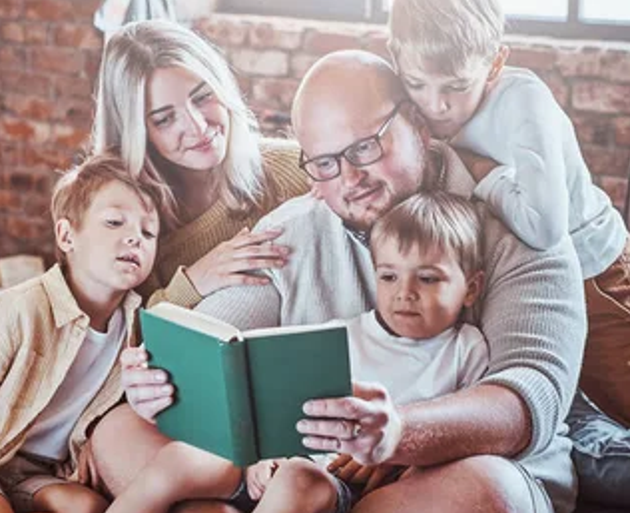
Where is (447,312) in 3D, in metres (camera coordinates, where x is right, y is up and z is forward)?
(0.19, -0.08, 2.09)

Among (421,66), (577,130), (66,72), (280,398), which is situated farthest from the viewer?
(66,72)

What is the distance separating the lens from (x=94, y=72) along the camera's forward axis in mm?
4517

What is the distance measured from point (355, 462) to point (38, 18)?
2952mm

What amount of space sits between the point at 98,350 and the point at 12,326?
133mm

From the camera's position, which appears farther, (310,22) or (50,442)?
(310,22)

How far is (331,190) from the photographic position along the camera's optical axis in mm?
2170

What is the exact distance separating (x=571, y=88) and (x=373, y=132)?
1.64m

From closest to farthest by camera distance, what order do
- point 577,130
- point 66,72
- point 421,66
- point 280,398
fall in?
point 280,398 < point 421,66 < point 577,130 < point 66,72

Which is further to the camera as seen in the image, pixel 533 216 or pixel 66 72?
pixel 66 72

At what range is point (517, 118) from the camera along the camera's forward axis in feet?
7.18

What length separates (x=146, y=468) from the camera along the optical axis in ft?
6.82

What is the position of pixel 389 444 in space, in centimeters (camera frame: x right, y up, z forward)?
(10, -24, 193)

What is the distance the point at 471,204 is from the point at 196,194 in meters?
0.44

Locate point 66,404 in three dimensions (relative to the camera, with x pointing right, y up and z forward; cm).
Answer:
(-38, -22, 226)

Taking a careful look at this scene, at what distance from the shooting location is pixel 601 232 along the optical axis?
2364mm

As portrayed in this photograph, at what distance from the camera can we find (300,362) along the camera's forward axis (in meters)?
1.84

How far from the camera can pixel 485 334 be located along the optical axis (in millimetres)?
2100

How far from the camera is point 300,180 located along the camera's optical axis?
2323 millimetres

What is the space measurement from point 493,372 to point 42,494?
2.28 feet

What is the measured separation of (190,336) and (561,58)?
203 centimetres

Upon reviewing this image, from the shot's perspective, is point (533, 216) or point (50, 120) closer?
point (533, 216)

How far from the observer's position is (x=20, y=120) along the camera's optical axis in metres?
4.81
